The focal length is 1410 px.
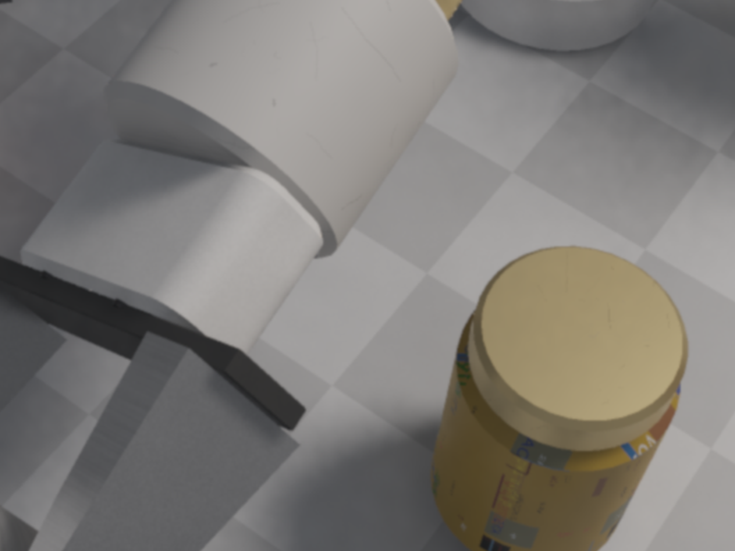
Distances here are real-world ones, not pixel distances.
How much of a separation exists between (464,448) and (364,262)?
118 millimetres

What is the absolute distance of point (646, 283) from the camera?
14.96 inches

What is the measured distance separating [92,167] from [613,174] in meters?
0.235

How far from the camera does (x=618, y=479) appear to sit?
38.1cm

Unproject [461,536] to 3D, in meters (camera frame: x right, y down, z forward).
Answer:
(0.029, 0.079, 0.431)

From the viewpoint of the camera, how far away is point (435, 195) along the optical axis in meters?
0.514

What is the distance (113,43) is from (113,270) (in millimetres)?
246

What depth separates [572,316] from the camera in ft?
1.223

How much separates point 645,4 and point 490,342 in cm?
23.6

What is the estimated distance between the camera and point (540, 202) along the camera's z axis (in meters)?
0.515

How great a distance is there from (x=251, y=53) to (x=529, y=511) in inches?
6.15

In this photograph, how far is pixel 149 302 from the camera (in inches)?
11.98

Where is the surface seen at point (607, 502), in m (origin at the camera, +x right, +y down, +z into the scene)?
(0.067, 0.063, 0.394)

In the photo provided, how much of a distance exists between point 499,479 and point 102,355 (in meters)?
0.151

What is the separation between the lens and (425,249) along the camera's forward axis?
500 millimetres

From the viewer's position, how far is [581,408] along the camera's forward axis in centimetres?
35.8

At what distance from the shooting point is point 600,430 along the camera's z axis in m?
0.357

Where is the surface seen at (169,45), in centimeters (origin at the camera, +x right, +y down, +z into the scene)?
(-4.5, -5.3, 32.4)
